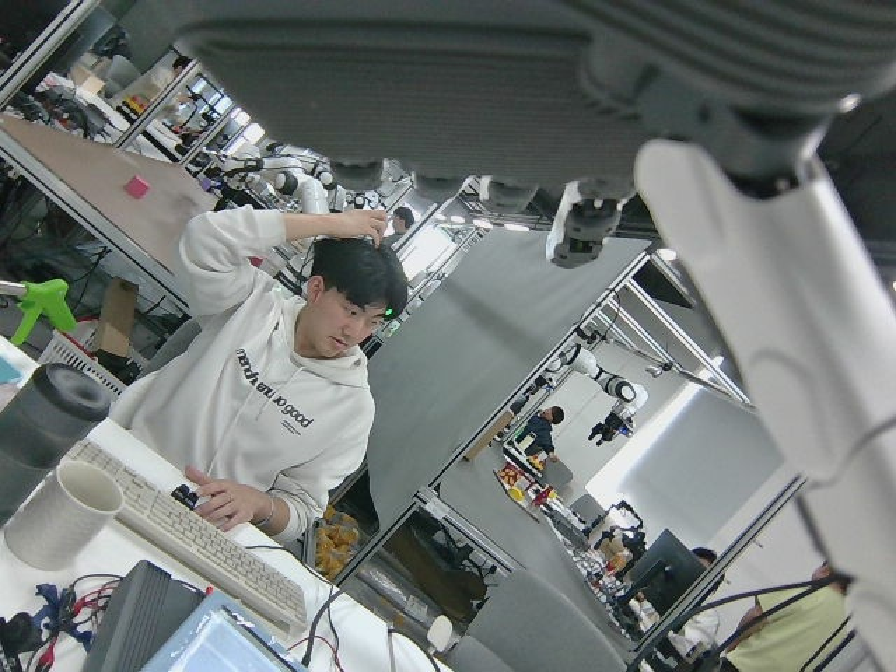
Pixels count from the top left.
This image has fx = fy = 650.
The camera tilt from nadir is 88°.
